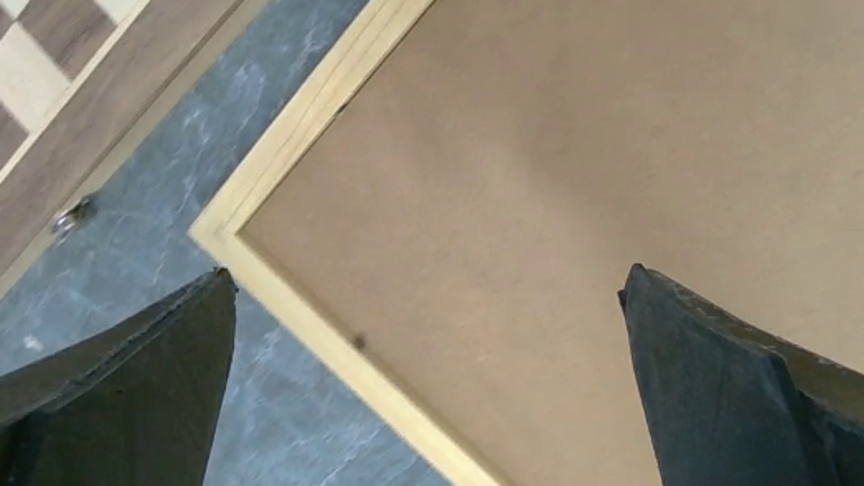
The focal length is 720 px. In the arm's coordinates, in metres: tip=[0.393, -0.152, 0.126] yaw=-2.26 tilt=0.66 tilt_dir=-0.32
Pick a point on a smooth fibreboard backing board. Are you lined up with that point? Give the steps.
Smooth fibreboard backing board: pixel (756, 76)
Where the gripper would land if lowered straight down: (518, 170)
Offset right in the picture ≈ 0.074 m
Offset up in the picture ≈ 0.035 m
Picture right, in the arm's axes = (cos(yaw), sin(yaw)) = (cos(-2.26), sin(-2.26)) = (-0.636, -0.772)
Picture up, in the arm's axes = (-sin(yaw), cos(yaw)) = (0.772, -0.636)
Move = offset right * picture right + offset up * picture up = 0.074 * (-0.636, -0.772) + 0.035 * (0.772, -0.636) = (-0.020, -0.079) m
Target = tip + move = (0.393, -0.152) + (-0.020, -0.079) = (0.373, -0.231) m
Length of the move = sqrt((-0.020)^2 + (-0.079)^2) = 0.081 m
Lined up (within 0.02 m)? 0.081 >= 0.02, so no
